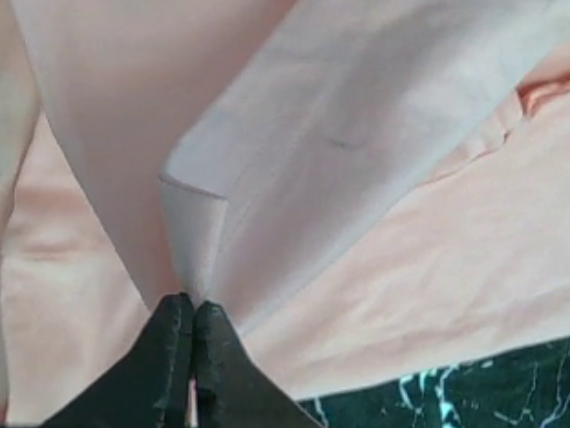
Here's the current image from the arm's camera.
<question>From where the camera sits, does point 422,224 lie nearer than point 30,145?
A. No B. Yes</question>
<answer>A</answer>
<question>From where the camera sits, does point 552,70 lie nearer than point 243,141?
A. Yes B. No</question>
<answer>B</answer>
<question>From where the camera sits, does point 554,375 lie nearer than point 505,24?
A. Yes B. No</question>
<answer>B</answer>
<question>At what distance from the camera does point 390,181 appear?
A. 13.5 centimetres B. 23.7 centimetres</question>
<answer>B</answer>
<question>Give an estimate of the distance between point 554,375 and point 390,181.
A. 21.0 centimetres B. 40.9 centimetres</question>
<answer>A</answer>
